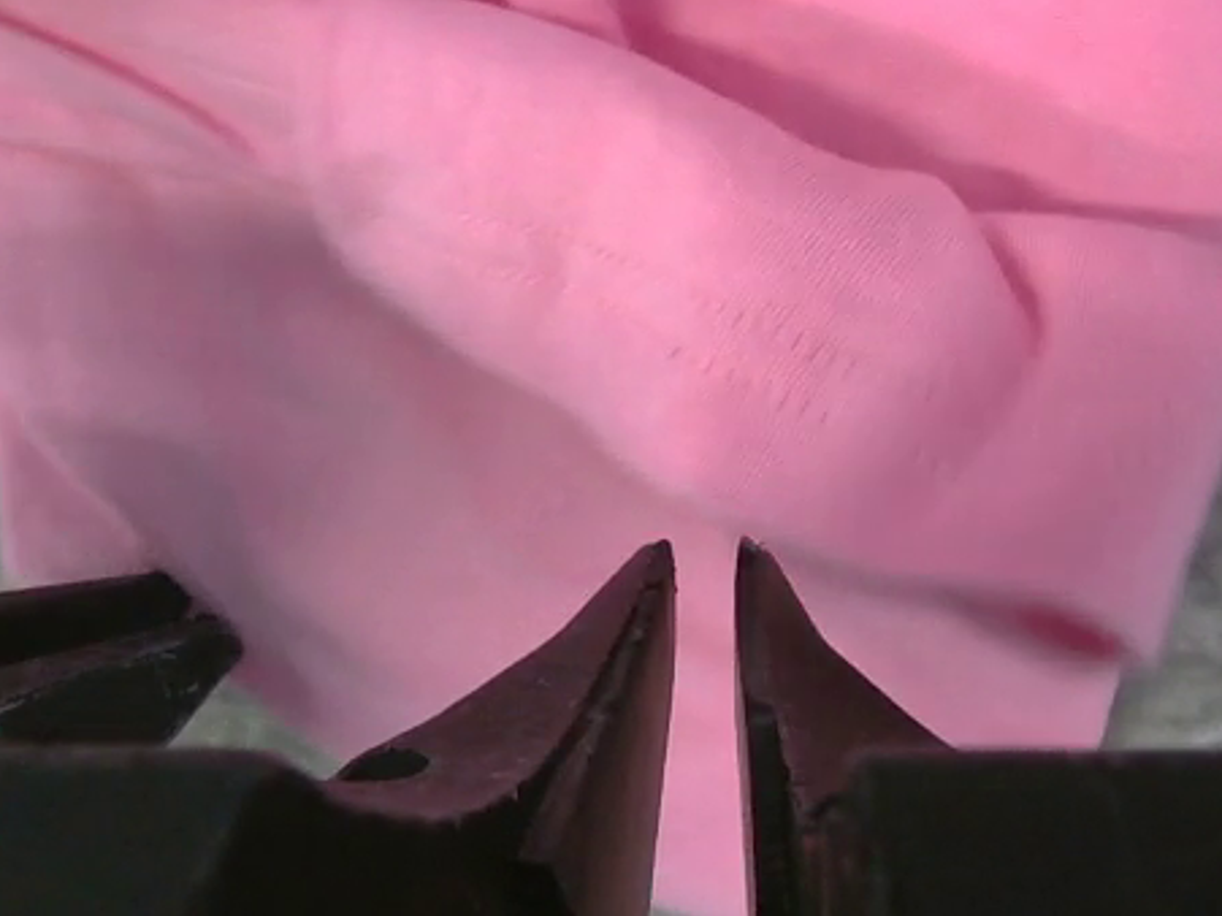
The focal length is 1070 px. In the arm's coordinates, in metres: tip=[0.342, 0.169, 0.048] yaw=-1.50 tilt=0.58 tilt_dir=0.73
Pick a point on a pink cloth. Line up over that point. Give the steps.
Pink cloth: pixel (451, 199)
Spot straight below the gripper: (767, 492)
Offset right in the image ≈ -0.035 m
Offset up in the image ≈ 0.050 m
Image right, in the arm's axes = (cos(yaw), sin(yaw)) = (cos(-1.50), sin(-1.50)) = (0.071, -0.997)
Image up, in the arm's axes = (-sin(yaw), cos(yaw)) = (0.997, 0.071)
Move = offset right × image right + offset up × image up = -0.035 × (0.071, -0.997) + 0.050 × (0.997, 0.071) = (0.047, 0.038) m
New position = tip + move = (0.342, 0.169) + (0.047, 0.038) = (0.389, 0.207) m
Length of the move = √(0.047² + 0.038²) = 0.060 m
Lined up before the move (within 0.02 m)? 0.060 ≥ 0.02, so no
